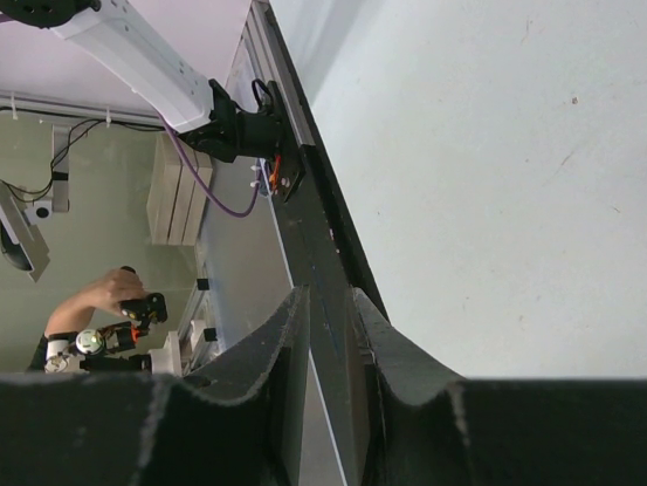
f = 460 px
What distance separates point (x=336, y=197) from the camera?
(A) 96 cm (B) 54 cm
(B) 54 cm

So how far away from us is point (x=159, y=258) in this picture?
(A) 75 cm (B) 129 cm
(B) 129 cm

Point (x=627, y=170) — depth?
(A) 14 cm (B) 25 cm
(B) 25 cm

Does point (x=214, y=123) lie farther from the camera than point (x=598, y=442)?
(A) Yes (B) No
(A) Yes

